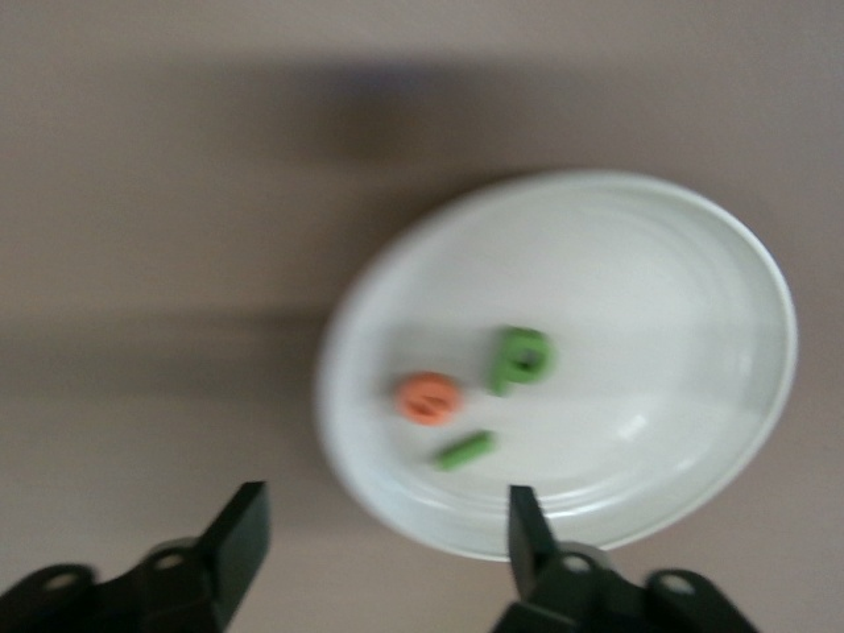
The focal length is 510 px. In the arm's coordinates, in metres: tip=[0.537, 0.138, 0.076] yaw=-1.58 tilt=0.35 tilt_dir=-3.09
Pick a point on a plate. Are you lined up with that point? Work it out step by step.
Plate: at (661, 303)
Going straight down, the gripper lands at: (395, 378)
Gap right in the image ≈ 0.116 m
Gap up in the image ≈ 0.033 m
Image right, in the arm's axes = (cos(yaw), sin(yaw)) = (cos(-1.58), sin(-1.58)) = (-0.009, -1.000)
Image up, in the arm's axes = (-sin(yaw), cos(yaw)) = (1.000, -0.009)
Move = gap right × image right + gap up × image up = 0.116 × (-0.009, -1.000) + 0.033 × (1.000, -0.009) = (0.032, -0.116) m
Goal = tip + move = (0.537, 0.138) + (0.032, -0.116) = (0.569, 0.022) m
Length of the move = √(0.032² + (-0.116)²) = 0.120 m
Lined up (within 0.02 m)? 0.120 ≥ 0.02, so no
